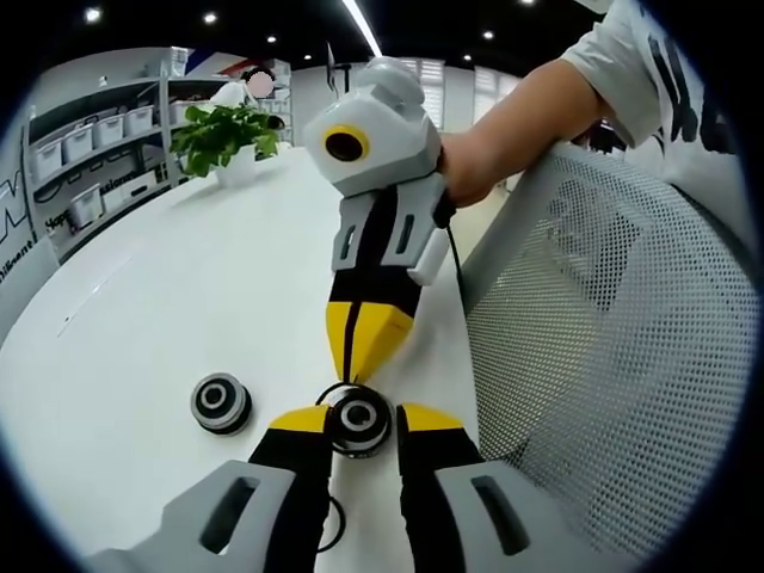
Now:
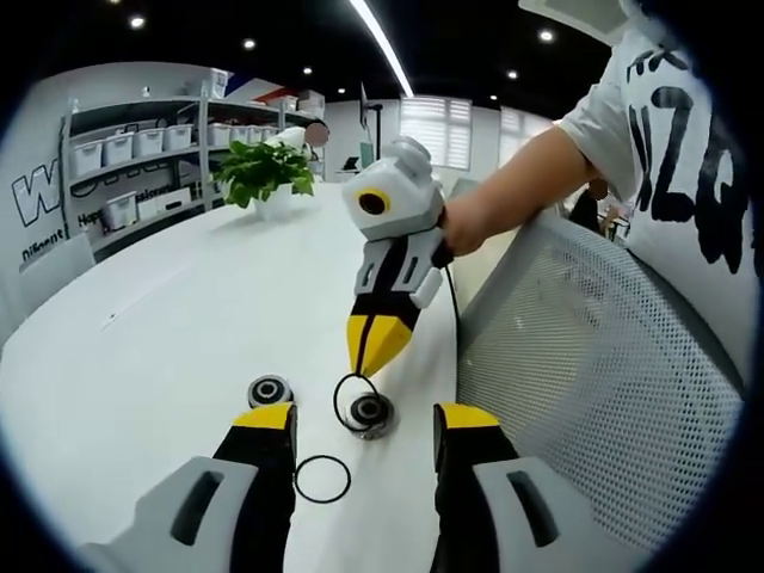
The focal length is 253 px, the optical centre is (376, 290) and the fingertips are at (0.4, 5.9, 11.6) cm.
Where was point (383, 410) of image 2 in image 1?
[379, 422]
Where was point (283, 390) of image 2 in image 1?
[234, 396]
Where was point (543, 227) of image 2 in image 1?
[561, 159]
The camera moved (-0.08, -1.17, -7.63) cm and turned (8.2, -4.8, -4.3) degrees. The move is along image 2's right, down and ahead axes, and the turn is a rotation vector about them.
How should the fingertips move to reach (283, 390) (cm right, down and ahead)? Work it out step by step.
Match in image 1: (234, 396)
Lens distortion: too large to triangulate
Depth ≈ 20.8 cm
Right of the camera ≈ -8.5 cm
Down from the camera ≈ 9.2 cm
From the fingertips = (right, down, depth) - fingertips = (-8.5, 9.2, 20.8) - (0.4, 5.9, 11.6) = (-8.9, 3.3, 9.2) cm
Between the fingers? no
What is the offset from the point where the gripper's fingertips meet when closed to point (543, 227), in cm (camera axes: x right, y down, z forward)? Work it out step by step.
Match in image 1: (561, 159)
Lens distortion: too large to triangulate
Depth ≈ 24.3 cm
Right of the camera ≈ 19.7 cm
Down from the camera ≈ -7.4 cm
From the fingertips = (right, down, depth) - fingertips = (19.7, -7.4, 24.3) - (0.4, 5.9, 11.6) = (19.3, -13.3, 12.7) cm
Between the fingers? no
